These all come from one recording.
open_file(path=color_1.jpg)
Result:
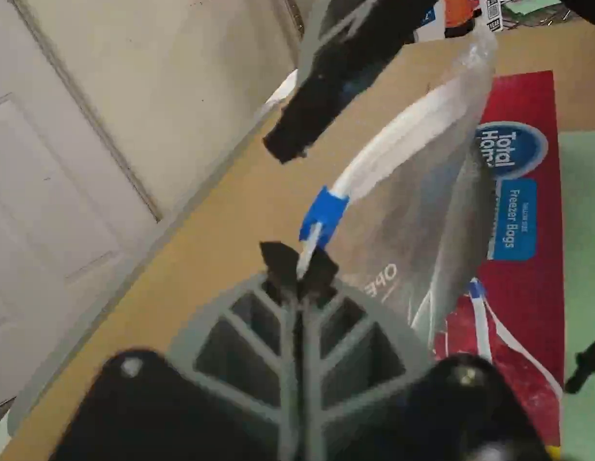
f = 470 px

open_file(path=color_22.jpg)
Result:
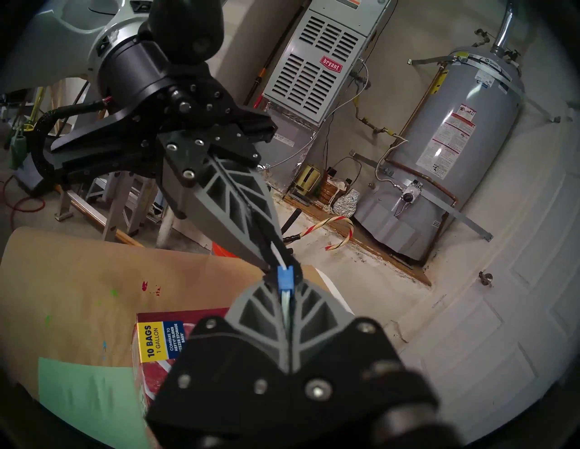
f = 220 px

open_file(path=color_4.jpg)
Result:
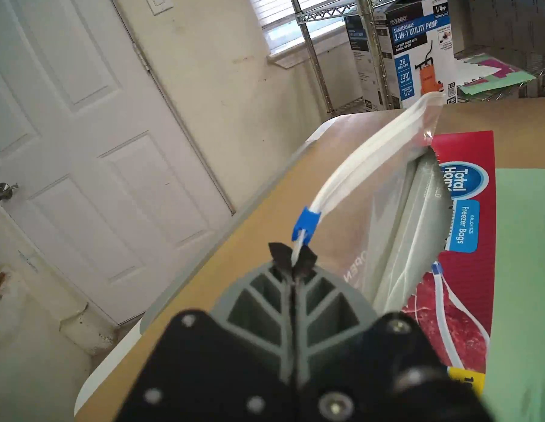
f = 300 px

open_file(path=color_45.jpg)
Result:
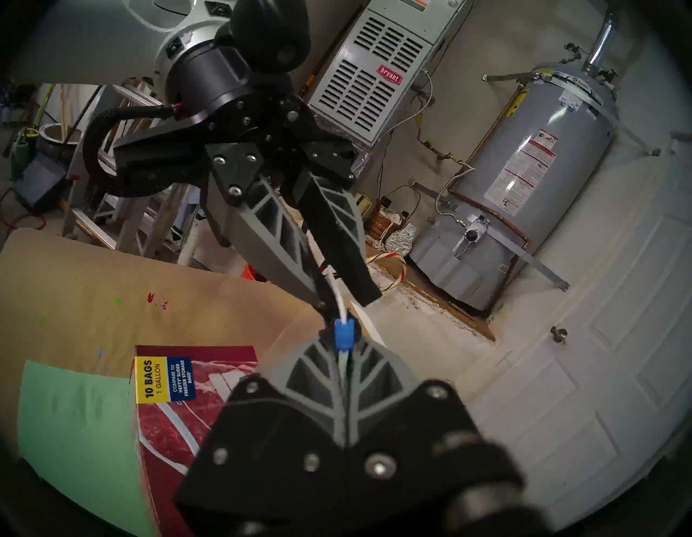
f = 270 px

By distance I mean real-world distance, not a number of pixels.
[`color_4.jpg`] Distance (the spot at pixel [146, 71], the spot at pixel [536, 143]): 110.1 cm
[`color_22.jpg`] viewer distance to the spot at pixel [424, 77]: 153.5 cm
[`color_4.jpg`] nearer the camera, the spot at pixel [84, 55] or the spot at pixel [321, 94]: the spot at pixel [84, 55]
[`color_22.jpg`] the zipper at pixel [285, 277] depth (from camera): 11.4 cm
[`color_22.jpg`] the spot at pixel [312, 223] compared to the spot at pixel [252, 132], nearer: the spot at pixel [252, 132]
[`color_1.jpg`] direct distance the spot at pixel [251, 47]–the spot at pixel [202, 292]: 93.3 cm
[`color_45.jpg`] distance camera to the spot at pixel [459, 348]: 139.4 cm
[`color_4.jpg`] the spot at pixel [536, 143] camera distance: 30.3 cm
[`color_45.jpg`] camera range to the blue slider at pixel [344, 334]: 11.0 cm
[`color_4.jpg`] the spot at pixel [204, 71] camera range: 100.3 cm
